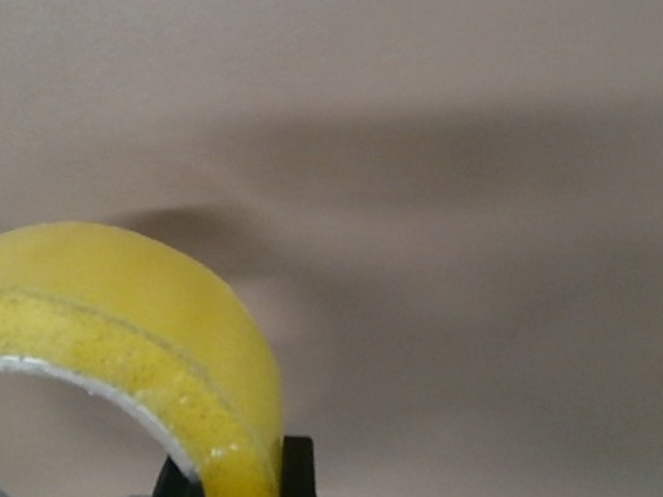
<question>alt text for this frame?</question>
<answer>Close-up of a yellow tape-like roll between black gripper parts against a plain beige-grey surface.</answer>
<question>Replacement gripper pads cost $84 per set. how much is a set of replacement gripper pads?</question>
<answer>A set costs $84.</answer>
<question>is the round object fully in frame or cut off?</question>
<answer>cut off by the frame</answer>
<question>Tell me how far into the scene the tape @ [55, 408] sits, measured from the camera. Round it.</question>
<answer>0.25 m.</answer>
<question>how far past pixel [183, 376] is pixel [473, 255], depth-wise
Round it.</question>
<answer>0.11 m.</answer>
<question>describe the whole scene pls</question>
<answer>A yellow ring that looks like a roll of tape, with a whitish inner edge, is in the lower left, with black gripper-like parts on either side of its wall. Behind it is a plain beige-grey surface with soft, blurry shadows.</answer>
